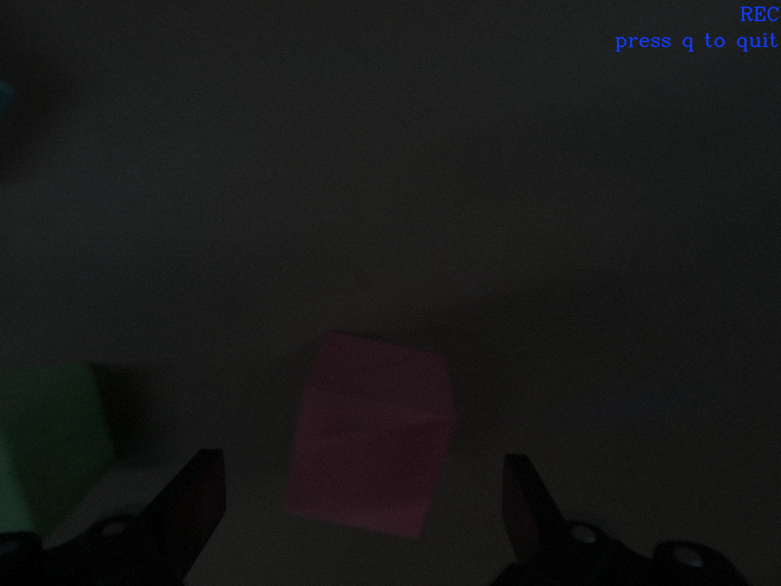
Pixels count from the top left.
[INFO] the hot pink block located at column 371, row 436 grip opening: 60 mm.
